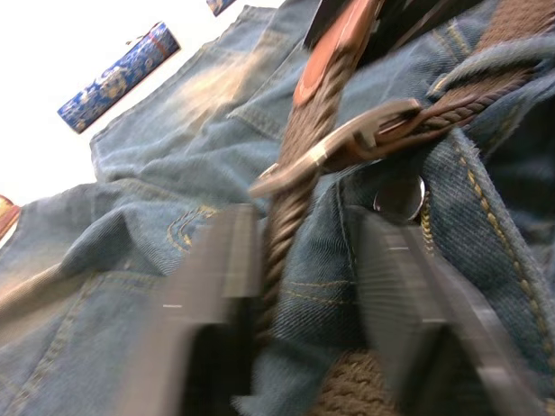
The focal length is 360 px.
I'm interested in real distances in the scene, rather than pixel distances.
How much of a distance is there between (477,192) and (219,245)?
0.063 m

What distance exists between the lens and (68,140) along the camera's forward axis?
0.532m

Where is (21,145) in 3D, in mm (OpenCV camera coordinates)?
(-363, -89, 494)

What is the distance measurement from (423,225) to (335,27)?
0.059 m

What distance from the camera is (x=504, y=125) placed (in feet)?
0.321

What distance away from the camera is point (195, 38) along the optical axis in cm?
49.8

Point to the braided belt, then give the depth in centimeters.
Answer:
[291,221], 7.7 centimeters

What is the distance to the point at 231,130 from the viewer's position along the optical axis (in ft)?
0.863

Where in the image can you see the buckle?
[341,142]

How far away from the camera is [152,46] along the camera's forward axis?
1.716 ft

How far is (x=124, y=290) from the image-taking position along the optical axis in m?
0.218

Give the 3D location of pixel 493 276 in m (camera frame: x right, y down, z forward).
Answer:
(0.050, 0.016, 0.081)

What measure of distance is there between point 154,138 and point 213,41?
181mm

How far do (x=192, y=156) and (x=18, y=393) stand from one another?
17.9cm

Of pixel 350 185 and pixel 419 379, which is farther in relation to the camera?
pixel 350 185

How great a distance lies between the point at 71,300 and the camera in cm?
23.8

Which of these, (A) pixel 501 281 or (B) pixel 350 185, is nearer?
(A) pixel 501 281

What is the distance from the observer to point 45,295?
252 millimetres

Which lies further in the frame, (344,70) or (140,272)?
(140,272)
